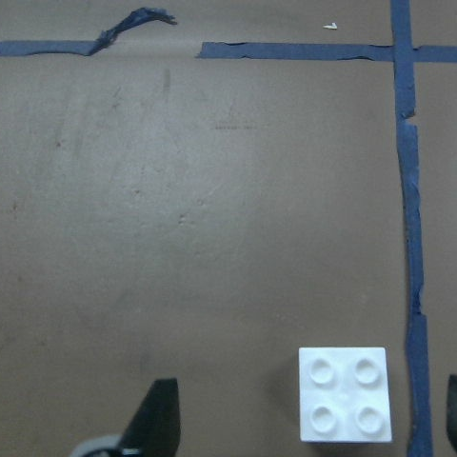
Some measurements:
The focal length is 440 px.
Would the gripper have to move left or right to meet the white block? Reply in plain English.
The answer is right.

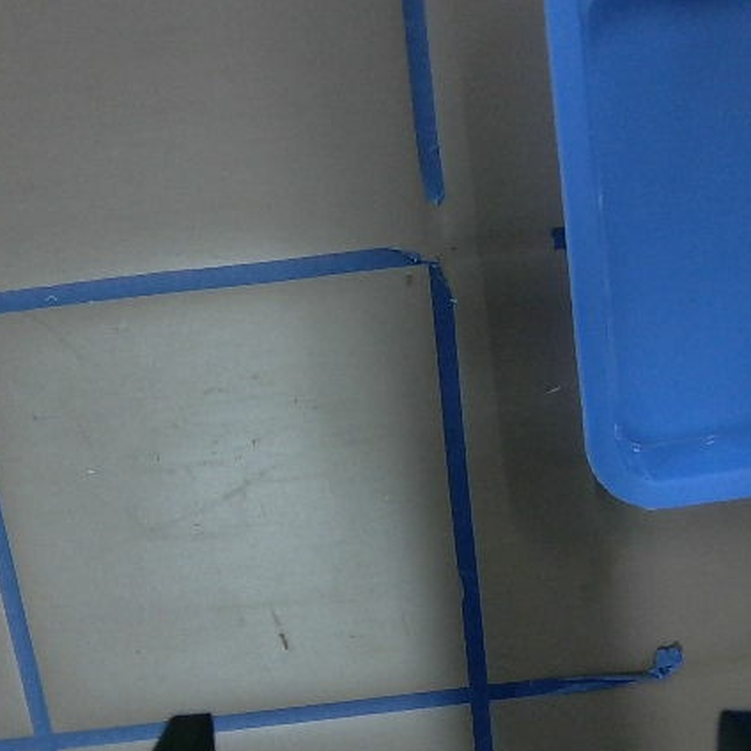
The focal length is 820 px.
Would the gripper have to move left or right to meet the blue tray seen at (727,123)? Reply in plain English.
The answer is right.

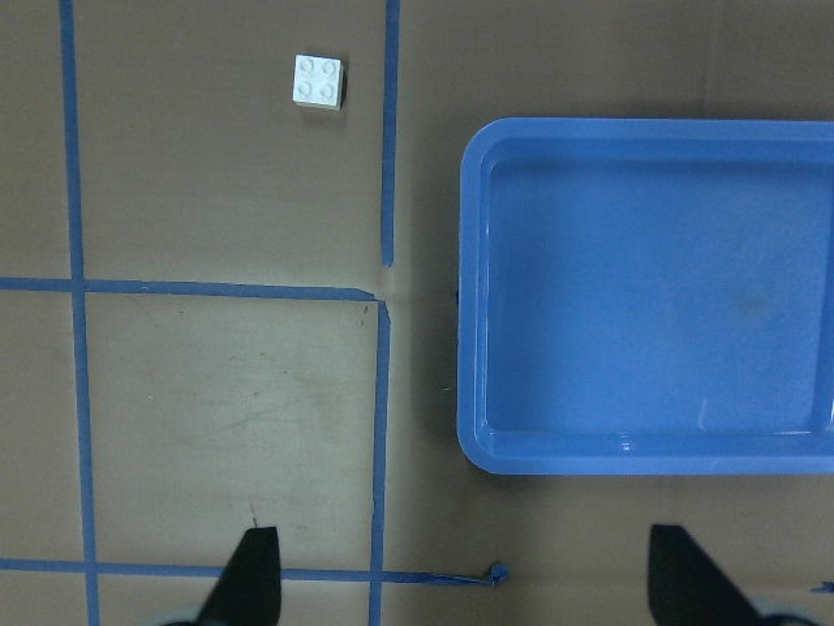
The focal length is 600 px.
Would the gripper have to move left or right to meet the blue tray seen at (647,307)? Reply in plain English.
The answer is right.

